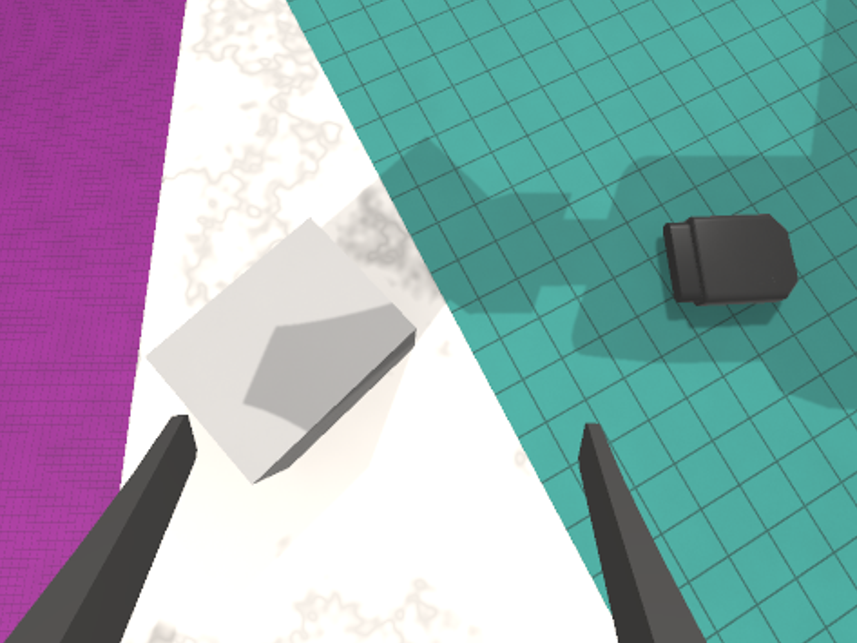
Quick one: lateral offset from the jaws to the block? Use inches. Round it. Count right as positive.
-1
If the gripper moves 8 inches in the direction it points, is it still short of the plug, or not? (Y/N)
N
How far does the hand need to go straight ahead to be even with the block? Use inches. Round it.
1
What is the remaining forward travel for the fingers to reach the point at [694, 549]? Use inches. Round it.
1
What's the distance from the claw tips to the point at [778, 486]? Use inches. Round it.
6
Left/right offset of the plug with respect to the end effector? Use inches. Round it. Count right as positive.
4
the move, not forward, that aims the claw at the point at [694, 549]? Use inches. Round it. Use signs: + is right and down.
4, 3
